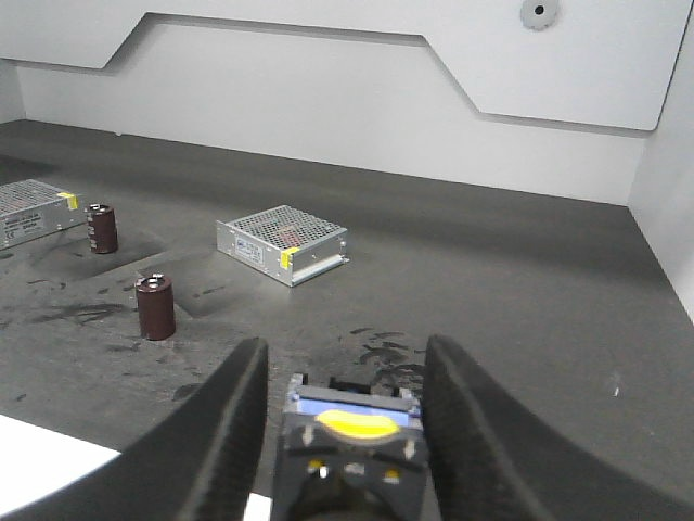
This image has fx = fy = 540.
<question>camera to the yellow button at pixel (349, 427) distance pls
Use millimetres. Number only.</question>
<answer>105</answer>
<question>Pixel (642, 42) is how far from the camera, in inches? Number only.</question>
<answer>30.2</answer>
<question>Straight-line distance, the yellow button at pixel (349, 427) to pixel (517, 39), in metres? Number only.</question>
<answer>0.831</answer>
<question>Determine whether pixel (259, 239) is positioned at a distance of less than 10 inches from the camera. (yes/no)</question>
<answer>no</answer>
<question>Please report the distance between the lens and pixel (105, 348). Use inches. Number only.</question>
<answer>18.3</answer>
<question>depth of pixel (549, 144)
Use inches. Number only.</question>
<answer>35.1</answer>
